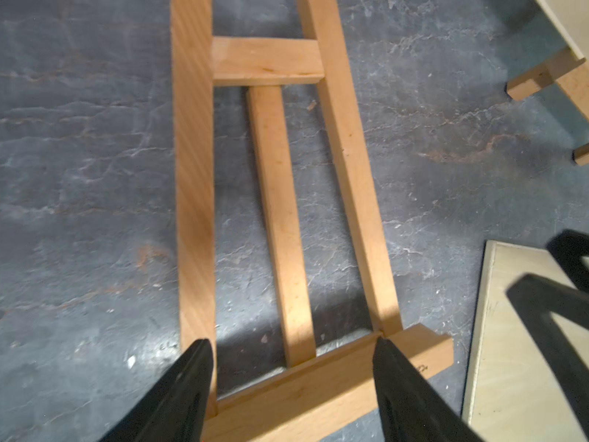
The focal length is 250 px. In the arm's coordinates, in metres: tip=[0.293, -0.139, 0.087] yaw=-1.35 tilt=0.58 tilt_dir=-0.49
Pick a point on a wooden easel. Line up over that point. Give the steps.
Wooden easel: at (302, 404)
Spot straight below the gripper: (246, 291)
Error right in the image ≈ 0.022 m
Error up in the image ≈ -0.051 m
Image right, in the arm's axes = (cos(yaw), sin(yaw)) = (cos(-1.35), sin(-1.35)) = (0.219, -0.976)
Image up, in the arm's axes = (-sin(yaw), cos(yaw)) = (0.976, 0.219)
Move = error right × image right + error up × image up = 0.022 × (0.219, -0.976) + (-0.051) × (0.976, 0.219) = (-0.045, -0.033) m
Goal = tip + move = (0.293, -0.139) + (-0.045, -0.033) = (0.248, -0.172) m
Length of the move = √((-0.045)² + (-0.033)²) = 0.056 m
Lined up already (within 0.02 m)? 0.056 ≥ 0.02, so no
